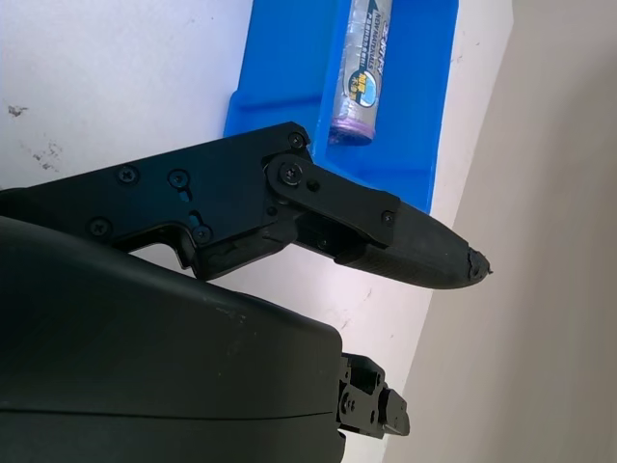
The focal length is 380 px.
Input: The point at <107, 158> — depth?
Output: 6.6 in
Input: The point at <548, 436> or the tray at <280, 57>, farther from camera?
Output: The point at <548, 436>
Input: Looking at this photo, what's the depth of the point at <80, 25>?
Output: 6.1 in
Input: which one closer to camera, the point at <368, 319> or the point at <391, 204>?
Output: The point at <391, 204>
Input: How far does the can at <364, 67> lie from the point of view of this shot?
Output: 8.7 in
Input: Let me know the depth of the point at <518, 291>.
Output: 21.0 in
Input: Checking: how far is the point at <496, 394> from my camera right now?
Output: 19.7 in
